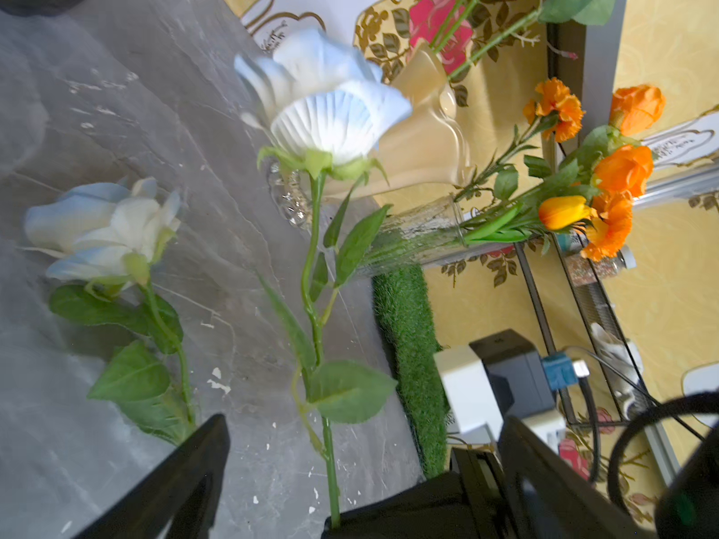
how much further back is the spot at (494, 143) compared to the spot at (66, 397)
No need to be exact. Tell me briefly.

45 centimetres more distance.

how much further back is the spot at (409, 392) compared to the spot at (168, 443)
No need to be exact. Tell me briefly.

35 centimetres more distance.

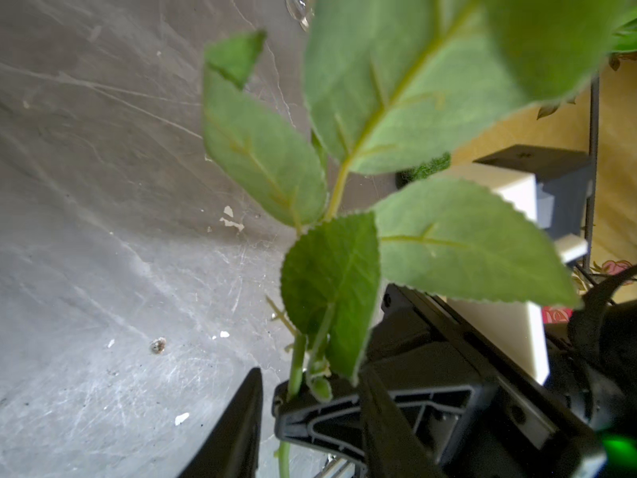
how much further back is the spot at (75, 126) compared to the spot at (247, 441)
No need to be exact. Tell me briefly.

6 centimetres more distance.

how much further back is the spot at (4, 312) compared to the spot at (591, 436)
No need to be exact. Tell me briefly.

3 centimetres more distance.

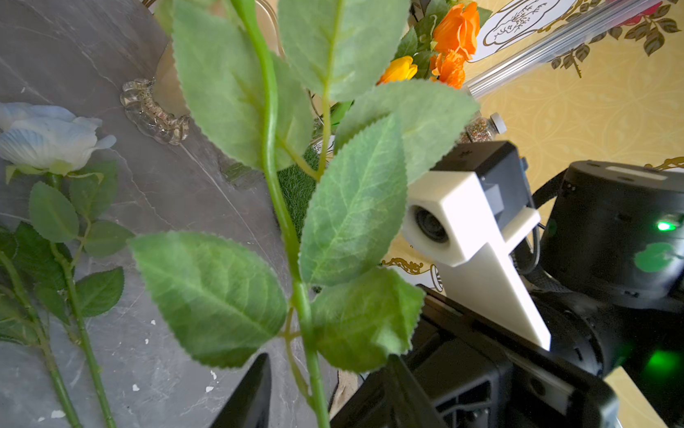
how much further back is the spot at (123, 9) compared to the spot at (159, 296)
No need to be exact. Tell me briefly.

32 centimetres more distance.

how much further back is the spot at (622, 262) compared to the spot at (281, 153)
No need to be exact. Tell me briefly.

5 centimetres more distance.

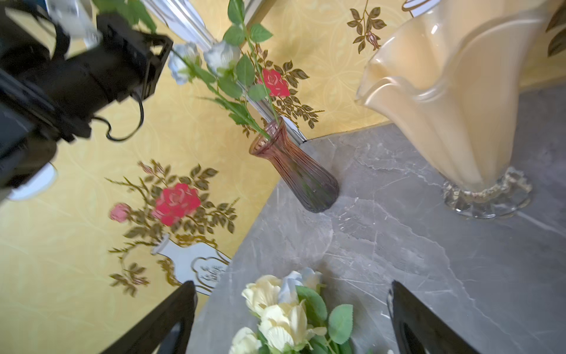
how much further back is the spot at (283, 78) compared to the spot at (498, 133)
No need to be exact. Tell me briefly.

43 centimetres more distance.

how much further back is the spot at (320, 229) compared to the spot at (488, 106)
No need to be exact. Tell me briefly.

27 centimetres more distance.

